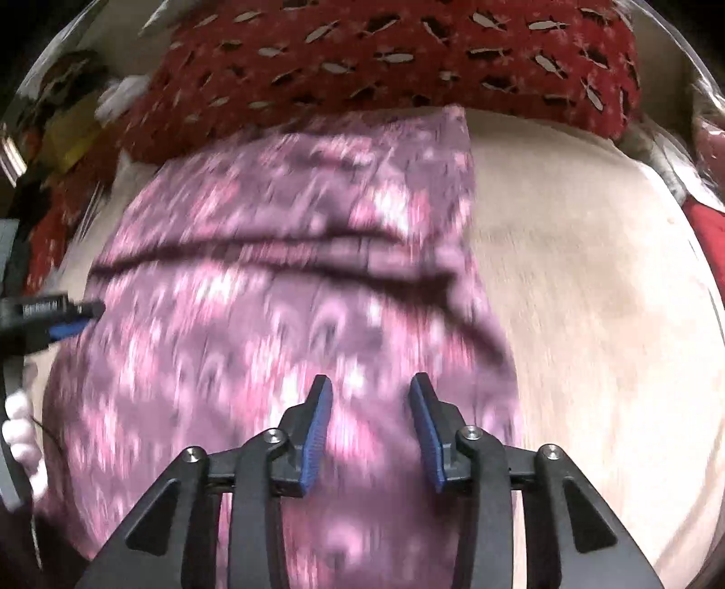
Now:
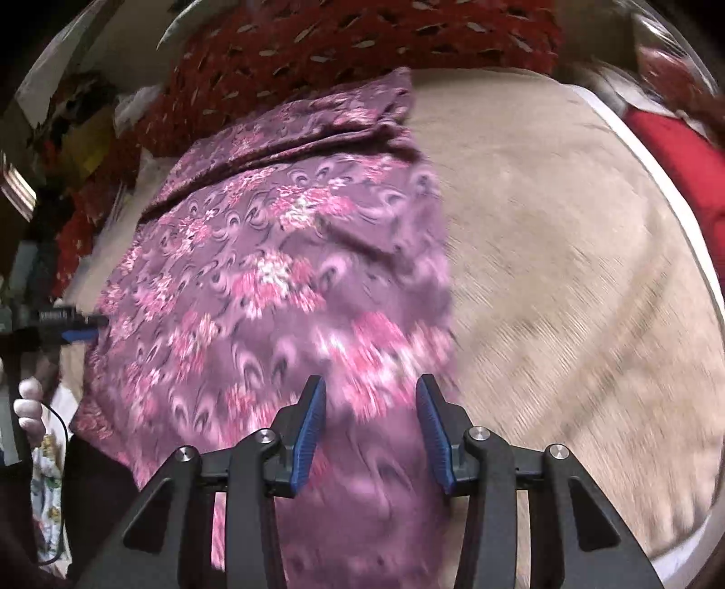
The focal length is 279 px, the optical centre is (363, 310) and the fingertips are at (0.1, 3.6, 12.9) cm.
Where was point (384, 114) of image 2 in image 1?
[442, 225]
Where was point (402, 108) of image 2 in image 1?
[465, 204]
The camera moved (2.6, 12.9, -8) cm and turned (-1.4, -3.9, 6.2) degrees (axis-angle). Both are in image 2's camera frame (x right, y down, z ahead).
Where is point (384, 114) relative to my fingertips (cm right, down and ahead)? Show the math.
Same point in image 1: (442, 225)
Lens distortion: too large to triangulate
Estimated depth ≈ 22.0 cm
Right of the camera ≈ 2.0 cm
Down from the camera ≈ -18.9 cm
Offset = (right, down, depth) − fingertips = (2.0, -18.9, 22.0) − (0.1, 3.6, 12.9) = (1.9, -22.5, 9.1) cm
Between the fingers? no
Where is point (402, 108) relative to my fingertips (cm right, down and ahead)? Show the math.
Same point in image 1: (465, 204)
Lens distortion: significant, but it mostly cancels in the depth
Without the rotation = (465, 204) rotated by (1.4, 3.9, -6.2) degrees = (475, 181)
Disparity in x = 475 − 402 = 73 px
Pixels from centre = 475 − 363 = 112 px
Depth = (focal length × move right − pixels from centre × move ahead) ÷ disparity = (279 × 2.6 − 112 × (-8)) ÷ 73 = (725.4 − (-896)) ÷ 73 = 1621.4 ÷ 73 = 22.2 cm
Right of the camera ≈ 3.9 cm
Down from the camera ≈ -20.1 cm
Offset = (right, down, depth) − fingertips = (3.9, -20.1, 22.2) − (0.1, 3.6, 12.9) = (3.8, -23.7, 9.3) cm
Between the fingers? no
